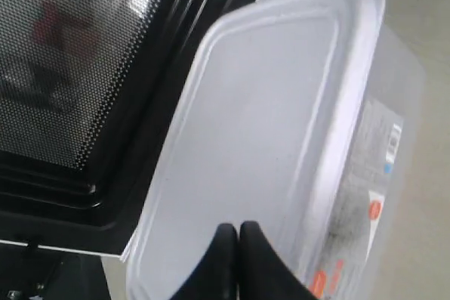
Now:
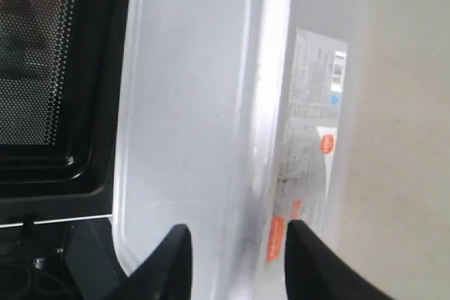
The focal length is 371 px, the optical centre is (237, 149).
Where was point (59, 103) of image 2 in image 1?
[98, 132]
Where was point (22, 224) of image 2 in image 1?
[26, 244]
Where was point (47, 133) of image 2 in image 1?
[78, 157]
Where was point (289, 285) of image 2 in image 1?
on the gripper
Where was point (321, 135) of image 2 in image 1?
[371, 200]
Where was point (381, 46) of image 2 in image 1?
[432, 130]
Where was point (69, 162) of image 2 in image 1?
[91, 190]
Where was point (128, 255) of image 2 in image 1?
[140, 294]
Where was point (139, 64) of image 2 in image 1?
[194, 107]
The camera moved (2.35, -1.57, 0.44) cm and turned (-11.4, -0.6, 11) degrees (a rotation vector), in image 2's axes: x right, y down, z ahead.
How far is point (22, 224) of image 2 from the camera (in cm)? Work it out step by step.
In image 1: (26, 244)
Lens distortion: small
With the camera's turn undone = (26, 244) rotated by (11.4, 0.6, -11) degrees = (53, 204)
Disparity in x = 53 - 22 = 31 px
Pixels from centre = 53 - 237 = -184 px
Depth = (focal length * move right - pixels from centre * move ahead) / disparity = (371 * 2.35 - (-184) * 0.44) / 31 = (871.85 - (-80.96)) / 31 = 952.81 / 31 = 30.7 cm
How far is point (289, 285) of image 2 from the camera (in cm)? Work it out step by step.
In image 1: it moves with the camera, so can't triangulate
Depth ≈ 11.2 cm
